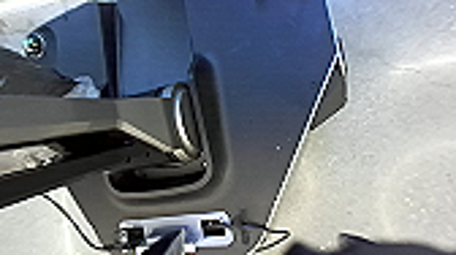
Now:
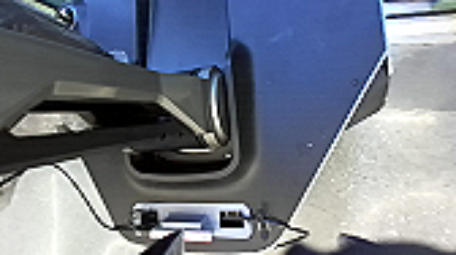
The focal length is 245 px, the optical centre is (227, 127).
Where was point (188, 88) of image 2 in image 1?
[149, 109]
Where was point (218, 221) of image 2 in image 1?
[201, 230]
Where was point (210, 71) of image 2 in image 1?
[172, 90]
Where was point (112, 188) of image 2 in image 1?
[98, 211]
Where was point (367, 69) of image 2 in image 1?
[322, 71]
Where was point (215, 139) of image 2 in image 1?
[186, 154]
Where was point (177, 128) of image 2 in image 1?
[143, 150]
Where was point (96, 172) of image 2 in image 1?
[80, 196]
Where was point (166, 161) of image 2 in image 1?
[147, 178]
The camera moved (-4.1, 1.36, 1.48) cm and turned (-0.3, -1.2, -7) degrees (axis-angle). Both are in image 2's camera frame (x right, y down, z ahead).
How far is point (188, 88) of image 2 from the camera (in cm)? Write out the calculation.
In image 1: (149, 109)
Lens distortion: small
With the camera's turn undone = (149, 109) rotated by (0.3, 1.2, 7) degrees = (157, 99)
Parallax in x = 157 - 188 = -31 px
Pixels from centre = 157 - 227 = -70 px
Depth = (focal length * move right - pixels from centre * move ahead) / parallax = (245 * (-4.1) - (-70) * 1.48) / (-31) = (-1004.5 - (-103.6)) / (-31) = -900.9 / (-31) = 29.1 cm
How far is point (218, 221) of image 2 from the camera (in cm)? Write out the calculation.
In image 1: (201, 230)
Lens distortion: small
With the camera's turn undone = (201, 230) rotated by (0.3, 1.2, 7) degrees = (194, 225)
Parallax in x = 194 - 218 = -24 px
Pixels from centre = 194 - 227 = -33 px
Depth = (focal length * move right - pixels from centre * move ahead) / parallax = (245 * (-4.1) - (-33) * 1.48) / (-24) = (-1004.5 - (-48.84)) / (-24) = -955.66 / (-24) = 39.8 cm
